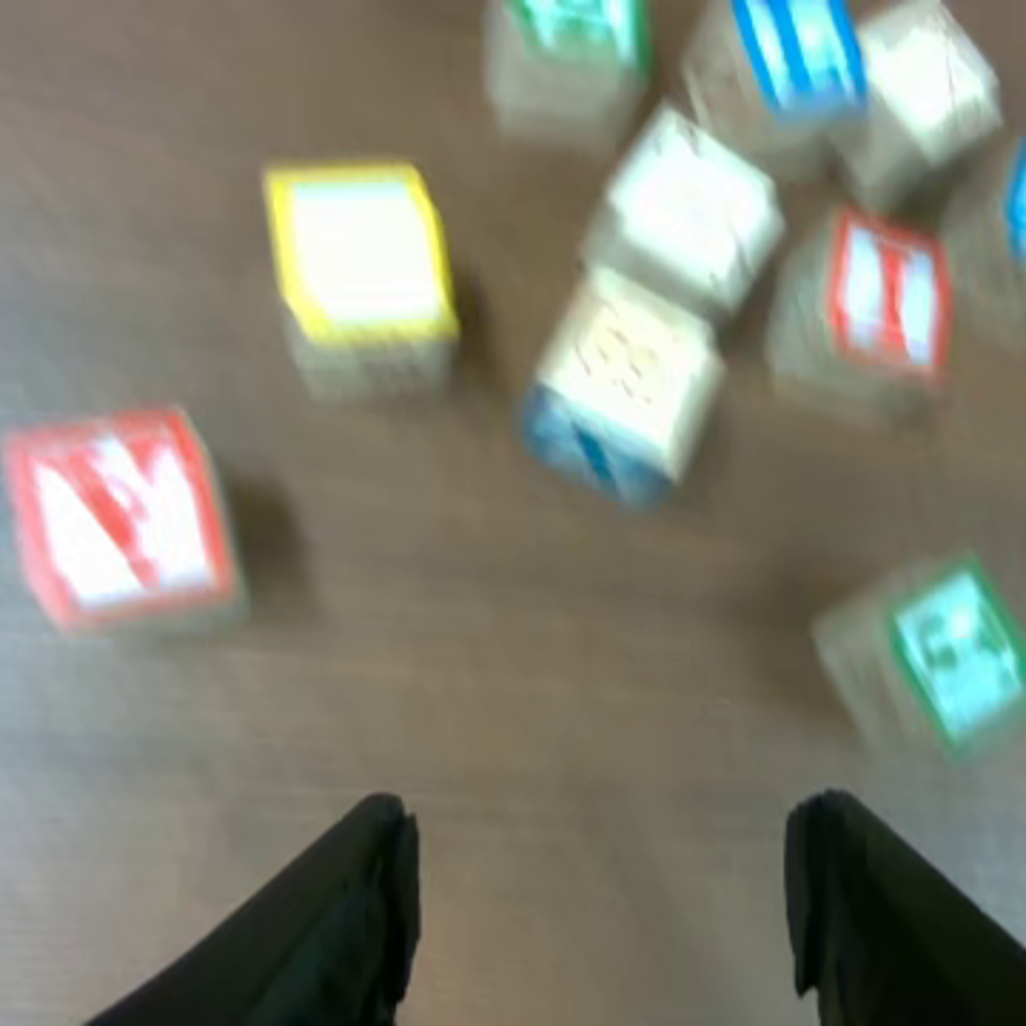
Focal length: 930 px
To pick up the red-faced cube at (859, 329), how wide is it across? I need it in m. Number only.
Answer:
0.040
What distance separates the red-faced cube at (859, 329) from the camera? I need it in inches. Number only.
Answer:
8.2
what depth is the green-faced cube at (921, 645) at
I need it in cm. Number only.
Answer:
19.3
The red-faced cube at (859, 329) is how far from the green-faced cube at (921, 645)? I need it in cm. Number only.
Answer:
7.2
